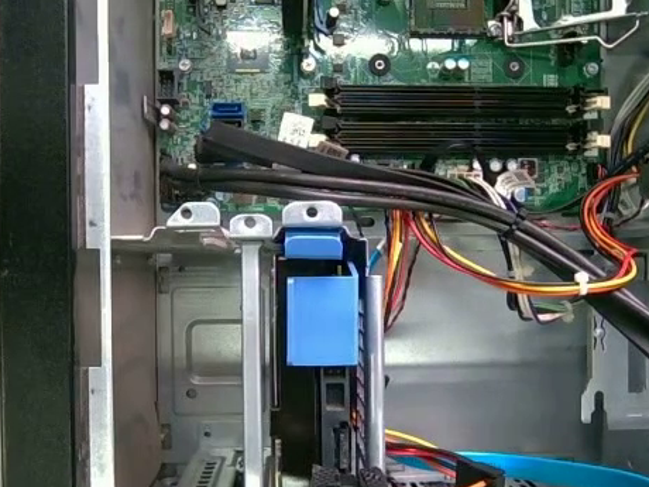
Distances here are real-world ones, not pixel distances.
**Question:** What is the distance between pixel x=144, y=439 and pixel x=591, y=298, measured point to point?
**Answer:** 213 mm

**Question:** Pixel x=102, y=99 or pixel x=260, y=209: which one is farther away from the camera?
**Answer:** pixel x=260, y=209

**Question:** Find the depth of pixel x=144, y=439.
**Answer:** 262 mm

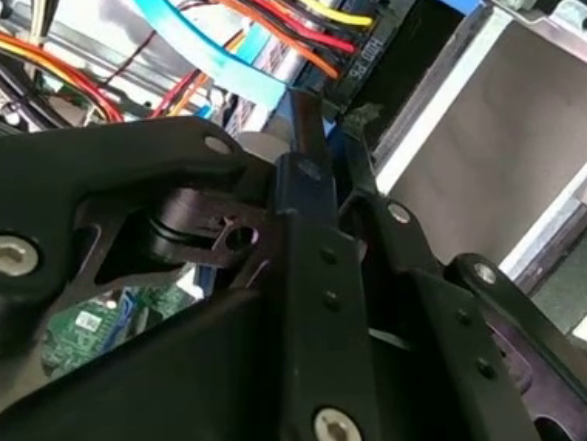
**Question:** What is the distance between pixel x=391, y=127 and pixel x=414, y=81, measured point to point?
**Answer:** 14 mm

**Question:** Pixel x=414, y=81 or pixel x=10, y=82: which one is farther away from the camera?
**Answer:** pixel x=10, y=82

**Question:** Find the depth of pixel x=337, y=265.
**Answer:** 93 mm

